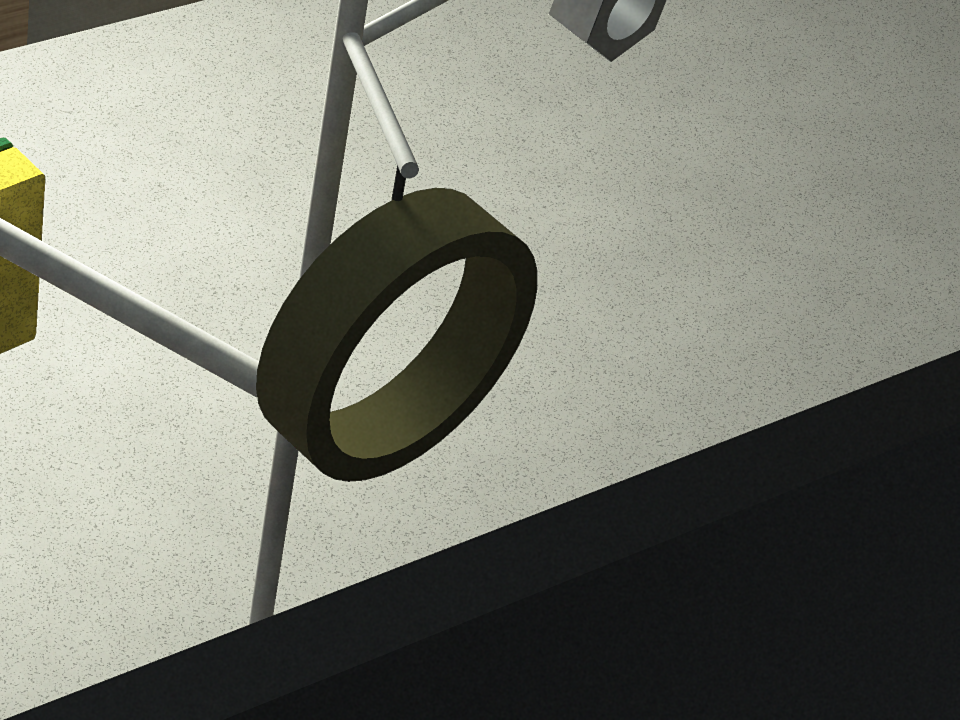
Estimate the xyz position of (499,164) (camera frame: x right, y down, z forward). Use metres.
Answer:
(0.011, -0.110, 1.529)

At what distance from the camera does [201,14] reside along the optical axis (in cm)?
158.8

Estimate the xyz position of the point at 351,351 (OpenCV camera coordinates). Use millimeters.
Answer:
(-38, -3, 798)

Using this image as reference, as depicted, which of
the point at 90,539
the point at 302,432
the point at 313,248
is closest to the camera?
the point at 302,432

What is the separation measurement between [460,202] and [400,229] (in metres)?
0.029

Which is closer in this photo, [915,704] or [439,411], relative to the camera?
[915,704]

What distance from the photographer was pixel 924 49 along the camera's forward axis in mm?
1676

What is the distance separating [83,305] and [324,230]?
0.491 meters

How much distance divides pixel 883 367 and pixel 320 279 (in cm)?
70.6

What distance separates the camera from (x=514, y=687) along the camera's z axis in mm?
620

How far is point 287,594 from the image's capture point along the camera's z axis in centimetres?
126.9

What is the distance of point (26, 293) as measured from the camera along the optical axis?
3.443 feet

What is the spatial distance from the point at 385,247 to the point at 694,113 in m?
0.817

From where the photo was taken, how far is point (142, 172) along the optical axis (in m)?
1.475

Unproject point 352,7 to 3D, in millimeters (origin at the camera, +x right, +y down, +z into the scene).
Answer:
(-40, -112, 860)

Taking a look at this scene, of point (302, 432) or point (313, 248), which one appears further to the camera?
point (313, 248)

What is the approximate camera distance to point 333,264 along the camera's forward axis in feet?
2.619

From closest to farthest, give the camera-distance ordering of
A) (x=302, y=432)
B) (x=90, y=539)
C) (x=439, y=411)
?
1. (x=302, y=432)
2. (x=439, y=411)
3. (x=90, y=539)

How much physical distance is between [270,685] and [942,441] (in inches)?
7.46

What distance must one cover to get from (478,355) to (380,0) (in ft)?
2.597

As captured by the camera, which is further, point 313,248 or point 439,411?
point 313,248

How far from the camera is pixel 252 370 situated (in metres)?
0.978

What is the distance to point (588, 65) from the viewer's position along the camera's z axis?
1610 millimetres
